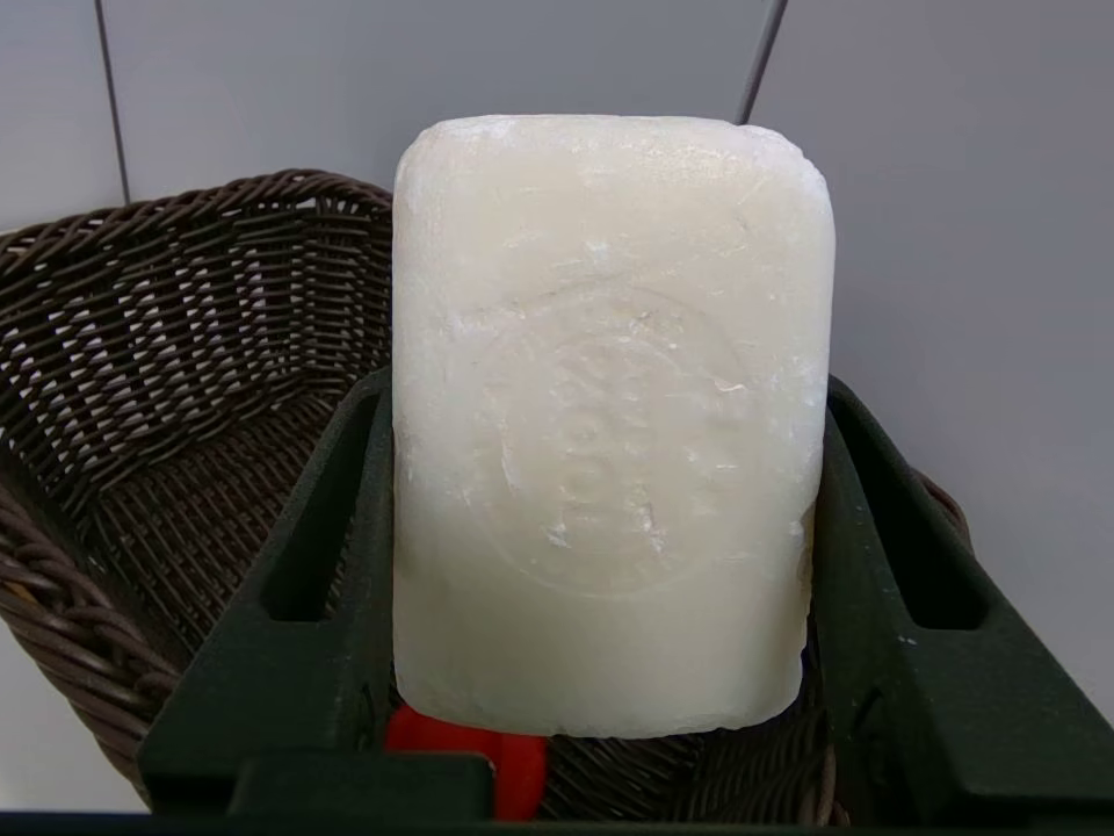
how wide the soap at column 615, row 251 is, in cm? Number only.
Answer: 6.2
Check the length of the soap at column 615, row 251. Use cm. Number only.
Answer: 8.9
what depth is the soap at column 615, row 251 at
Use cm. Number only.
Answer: 10.3
